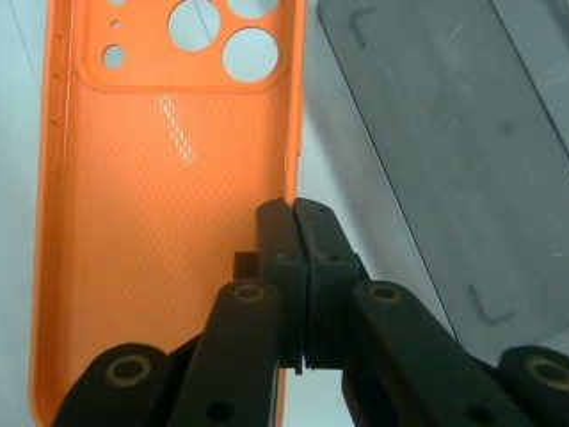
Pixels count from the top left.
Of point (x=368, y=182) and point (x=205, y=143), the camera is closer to point (x=205, y=143).
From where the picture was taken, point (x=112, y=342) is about 10.0 centimetres away.
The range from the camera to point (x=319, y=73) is 21.7 centimetres.
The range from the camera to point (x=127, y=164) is 10.0 centimetres.
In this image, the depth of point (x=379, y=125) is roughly 21.6 centimetres.
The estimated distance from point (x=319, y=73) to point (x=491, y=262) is 13.8 centimetres.
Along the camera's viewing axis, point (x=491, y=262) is 21.3 centimetres out.
